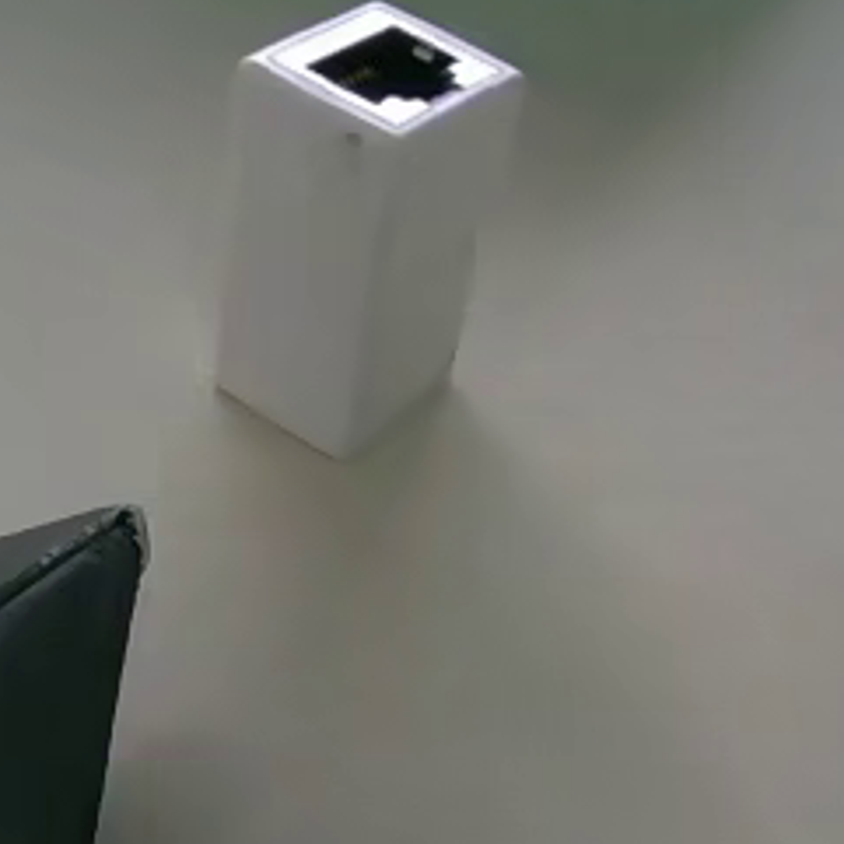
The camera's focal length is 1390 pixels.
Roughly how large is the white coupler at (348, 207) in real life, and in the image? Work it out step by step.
Actual size ≈ 4.1 cm
Opposite edges: (288, 434), (401, 7)
Size in the image = sqrt((401 - 288)^2 + (434 - 7)^2) = 442 px
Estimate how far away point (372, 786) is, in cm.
10.6
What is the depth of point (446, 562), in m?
0.126
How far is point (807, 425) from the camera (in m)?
0.150
